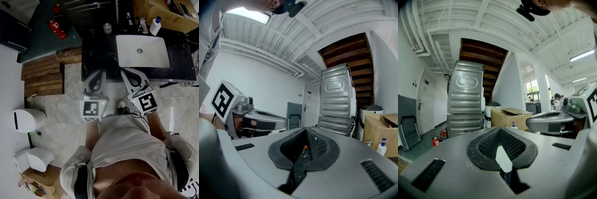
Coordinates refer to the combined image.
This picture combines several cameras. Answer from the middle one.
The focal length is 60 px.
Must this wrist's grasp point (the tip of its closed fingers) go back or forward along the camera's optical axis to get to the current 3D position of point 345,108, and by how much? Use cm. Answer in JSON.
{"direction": "forward", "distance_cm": 49.2}

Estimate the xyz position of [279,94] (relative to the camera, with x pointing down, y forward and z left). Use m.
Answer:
(-0.164, 1.973, 0.657)

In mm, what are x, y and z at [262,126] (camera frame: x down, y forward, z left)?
(58, 111, 79)

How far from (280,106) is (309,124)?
1.756m

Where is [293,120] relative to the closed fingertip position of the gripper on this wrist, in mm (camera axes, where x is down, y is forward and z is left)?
(677, 1897, 184)

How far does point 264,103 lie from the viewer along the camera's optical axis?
1676 millimetres

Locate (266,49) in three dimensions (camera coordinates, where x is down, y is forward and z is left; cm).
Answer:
(-158.8, 145.4, 106.5)

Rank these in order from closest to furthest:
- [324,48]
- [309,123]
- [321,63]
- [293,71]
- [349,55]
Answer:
[349,55] < [324,48] < [321,63] < [293,71] < [309,123]

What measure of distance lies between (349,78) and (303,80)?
223.1 centimetres

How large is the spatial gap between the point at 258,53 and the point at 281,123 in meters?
2.086

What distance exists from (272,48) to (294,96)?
184.9 centimetres

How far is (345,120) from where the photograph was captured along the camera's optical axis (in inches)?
22.40

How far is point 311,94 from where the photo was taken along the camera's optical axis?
9.802 feet

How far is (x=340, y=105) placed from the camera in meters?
0.657

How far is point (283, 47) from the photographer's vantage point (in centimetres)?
138.2

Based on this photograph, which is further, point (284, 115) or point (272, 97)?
point (284, 115)

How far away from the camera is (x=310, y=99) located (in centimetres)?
291.1

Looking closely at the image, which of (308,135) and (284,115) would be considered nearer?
(308,135)

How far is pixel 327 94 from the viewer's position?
2.720 feet

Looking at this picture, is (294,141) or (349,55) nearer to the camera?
(294,141)

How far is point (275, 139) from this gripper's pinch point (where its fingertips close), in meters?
0.053

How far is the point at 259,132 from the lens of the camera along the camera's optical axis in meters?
0.121

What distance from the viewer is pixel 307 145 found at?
0.307 feet

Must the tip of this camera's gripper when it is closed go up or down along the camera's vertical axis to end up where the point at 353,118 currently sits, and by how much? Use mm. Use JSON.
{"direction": "down", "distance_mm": 192}

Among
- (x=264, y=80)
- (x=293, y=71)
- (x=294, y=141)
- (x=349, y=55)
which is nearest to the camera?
(x=294, y=141)

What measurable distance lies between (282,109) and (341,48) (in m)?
2.421

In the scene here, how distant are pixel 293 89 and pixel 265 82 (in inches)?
41.06
